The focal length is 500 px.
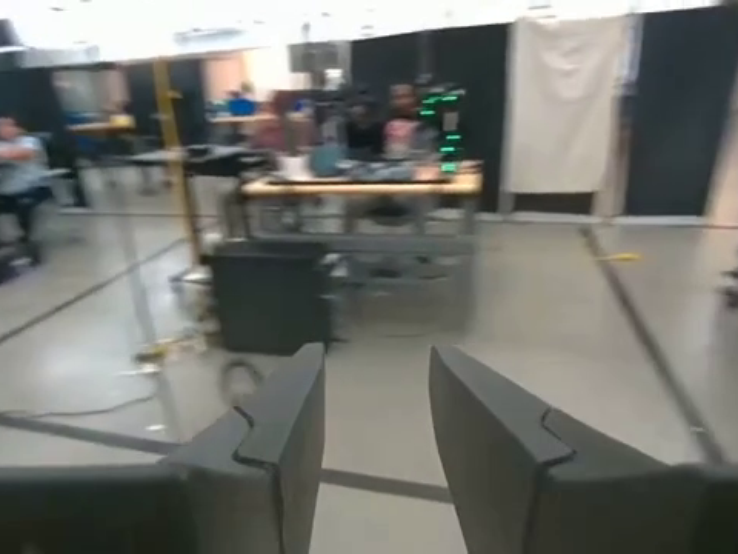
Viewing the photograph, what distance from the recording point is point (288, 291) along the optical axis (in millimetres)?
1999

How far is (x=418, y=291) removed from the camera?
8.652ft

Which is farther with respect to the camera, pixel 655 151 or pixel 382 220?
pixel 655 151

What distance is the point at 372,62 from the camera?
3165 mm

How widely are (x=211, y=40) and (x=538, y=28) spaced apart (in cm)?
224.7

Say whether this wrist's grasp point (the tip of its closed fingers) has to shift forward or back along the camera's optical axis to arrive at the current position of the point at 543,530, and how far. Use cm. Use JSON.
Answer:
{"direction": "back", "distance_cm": 4.6}

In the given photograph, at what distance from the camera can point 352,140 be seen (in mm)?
2597

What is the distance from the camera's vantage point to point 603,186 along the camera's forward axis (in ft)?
10.922

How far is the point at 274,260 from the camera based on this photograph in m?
1.946

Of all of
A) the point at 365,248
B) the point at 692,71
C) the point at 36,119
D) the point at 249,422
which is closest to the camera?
the point at 249,422

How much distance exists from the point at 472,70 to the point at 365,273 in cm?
149.5

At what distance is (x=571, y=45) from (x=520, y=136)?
0.571m

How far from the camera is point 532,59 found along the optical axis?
10.043 ft

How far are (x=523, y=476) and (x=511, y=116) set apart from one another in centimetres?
340.9

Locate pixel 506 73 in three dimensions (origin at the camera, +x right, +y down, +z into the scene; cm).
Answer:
(83.8, -125.0, 310.9)

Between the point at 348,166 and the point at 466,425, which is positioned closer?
the point at 466,425

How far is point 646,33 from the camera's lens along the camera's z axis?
9.758 feet

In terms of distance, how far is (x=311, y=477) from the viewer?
0.261ft

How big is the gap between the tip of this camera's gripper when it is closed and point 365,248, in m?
2.112

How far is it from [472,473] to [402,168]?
2.154 m

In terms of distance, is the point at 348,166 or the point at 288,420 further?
the point at 348,166

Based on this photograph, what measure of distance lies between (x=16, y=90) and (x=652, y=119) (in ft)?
14.687

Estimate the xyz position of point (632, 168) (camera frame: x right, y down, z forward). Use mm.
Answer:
(1676, -692, 3279)

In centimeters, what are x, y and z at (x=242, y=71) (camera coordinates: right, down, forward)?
(-95.3, -153.5, 366.1)

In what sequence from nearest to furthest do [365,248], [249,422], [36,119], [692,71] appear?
[249,422]
[365,248]
[692,71]
[36,119]

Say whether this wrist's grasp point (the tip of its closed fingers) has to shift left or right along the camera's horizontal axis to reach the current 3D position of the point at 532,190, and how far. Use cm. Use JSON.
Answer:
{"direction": "right", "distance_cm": 107.1}

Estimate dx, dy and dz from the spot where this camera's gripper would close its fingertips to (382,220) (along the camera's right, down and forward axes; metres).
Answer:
(0.053, -0.281, 2.235)
